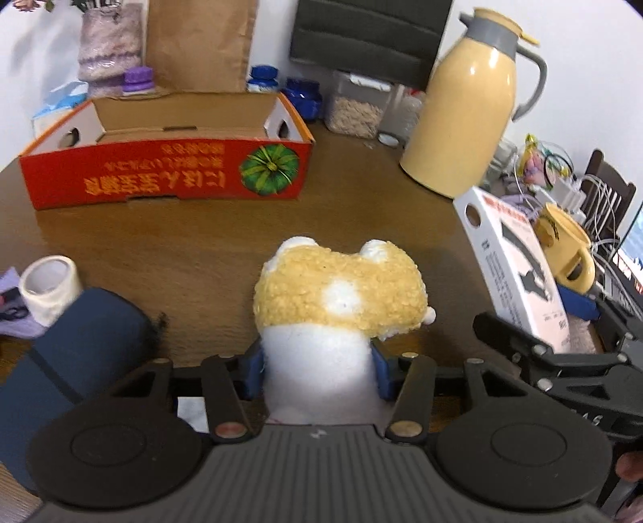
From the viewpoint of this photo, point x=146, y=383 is 0.080m away.
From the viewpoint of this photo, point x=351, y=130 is 0.526m away.
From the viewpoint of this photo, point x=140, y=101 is 0.358m away.
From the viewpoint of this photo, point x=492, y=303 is 0.273m away.
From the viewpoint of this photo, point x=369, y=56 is 0.415m away.
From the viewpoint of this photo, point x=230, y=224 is 0.269m away.
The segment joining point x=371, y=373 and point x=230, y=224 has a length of 0.203m.
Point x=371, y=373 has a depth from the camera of 0.117m.
